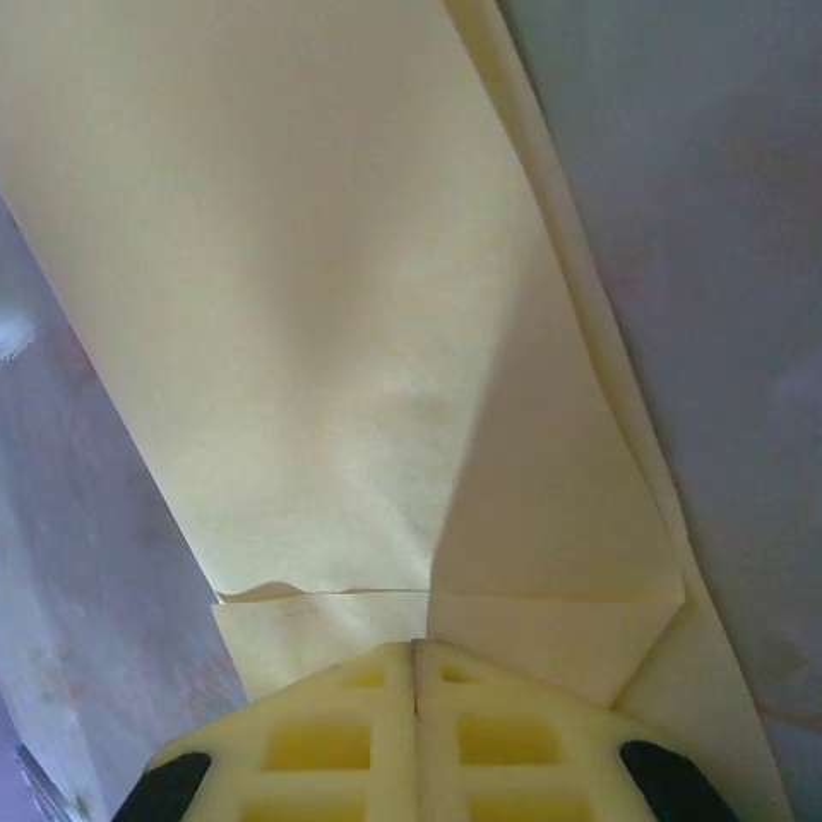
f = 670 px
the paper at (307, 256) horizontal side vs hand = left
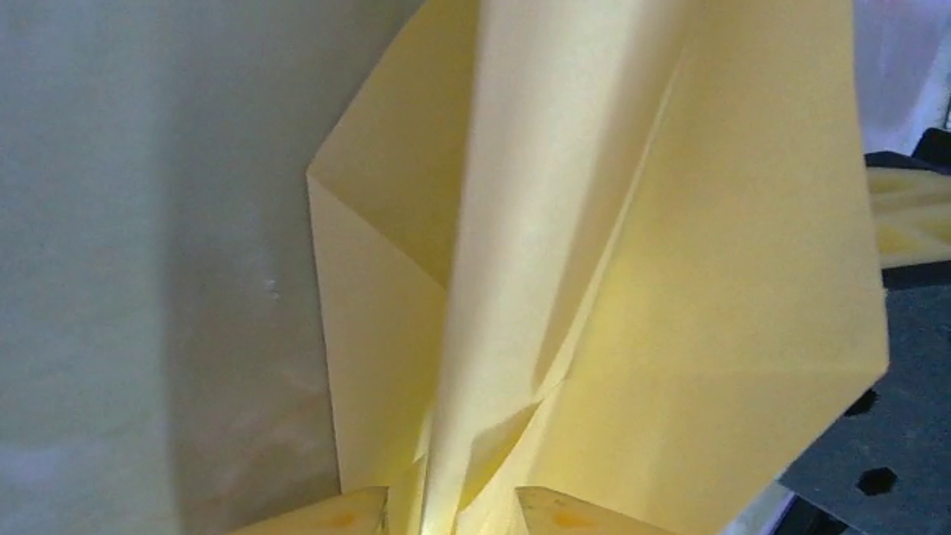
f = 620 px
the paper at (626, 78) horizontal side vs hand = right
